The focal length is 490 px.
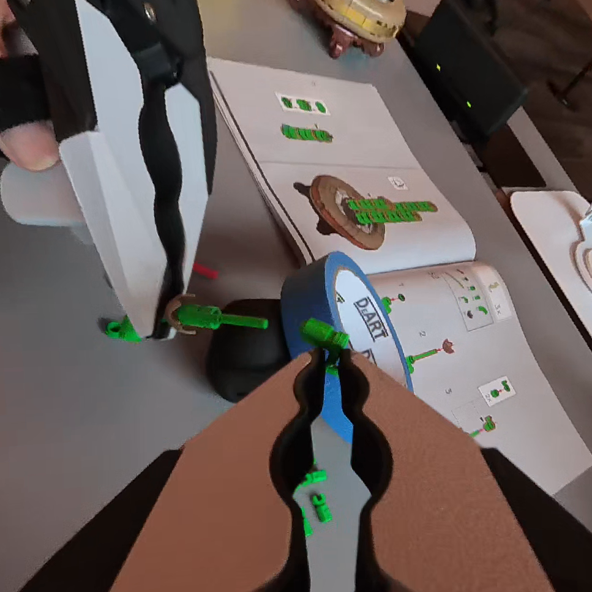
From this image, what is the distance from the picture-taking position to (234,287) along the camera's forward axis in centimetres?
29.6

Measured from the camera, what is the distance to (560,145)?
266.0cm

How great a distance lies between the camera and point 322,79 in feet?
1.535

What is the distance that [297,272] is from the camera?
249 mm

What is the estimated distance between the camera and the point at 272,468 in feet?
0.284

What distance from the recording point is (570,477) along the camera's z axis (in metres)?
0.325

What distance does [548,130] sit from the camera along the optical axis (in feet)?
8.799

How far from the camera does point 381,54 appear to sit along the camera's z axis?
1.791ft

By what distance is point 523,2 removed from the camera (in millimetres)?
3623
